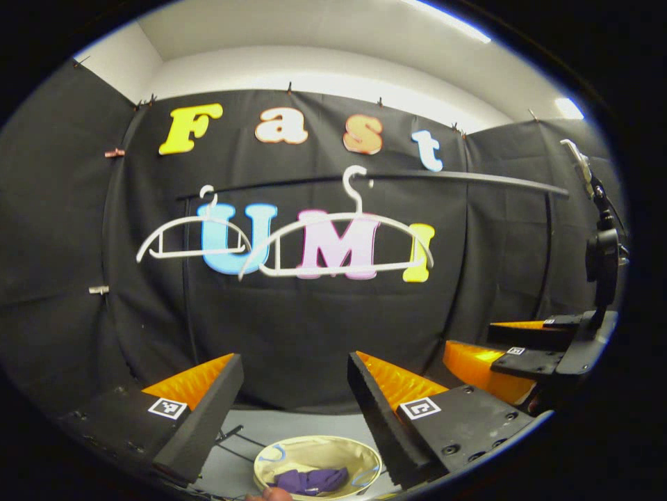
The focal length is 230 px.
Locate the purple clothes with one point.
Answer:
(312, 480)

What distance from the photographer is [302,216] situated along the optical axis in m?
0.875

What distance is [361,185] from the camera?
36.37 inches

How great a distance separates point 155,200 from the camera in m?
0.693

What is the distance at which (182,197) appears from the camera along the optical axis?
0.526m

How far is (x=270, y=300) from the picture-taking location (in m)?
0.807

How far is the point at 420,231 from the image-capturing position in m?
1.001

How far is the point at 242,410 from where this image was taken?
0.852 meters

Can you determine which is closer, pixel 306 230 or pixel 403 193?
pixel 306 230

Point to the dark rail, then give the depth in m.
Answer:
[463,177], 0.304 m

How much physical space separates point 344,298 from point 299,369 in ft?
1.384

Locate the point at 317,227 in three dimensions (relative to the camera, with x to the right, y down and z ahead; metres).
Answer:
(-0.063, -0.104, 0.869)

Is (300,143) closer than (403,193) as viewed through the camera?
Yes

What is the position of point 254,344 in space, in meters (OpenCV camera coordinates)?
(-0.311, 0.444, 0.796)

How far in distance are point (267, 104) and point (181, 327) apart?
1.247 meters

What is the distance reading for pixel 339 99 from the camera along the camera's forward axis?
0.918m

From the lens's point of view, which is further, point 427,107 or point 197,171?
point 427,107

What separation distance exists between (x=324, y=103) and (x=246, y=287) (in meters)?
1.061

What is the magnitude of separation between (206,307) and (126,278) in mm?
426
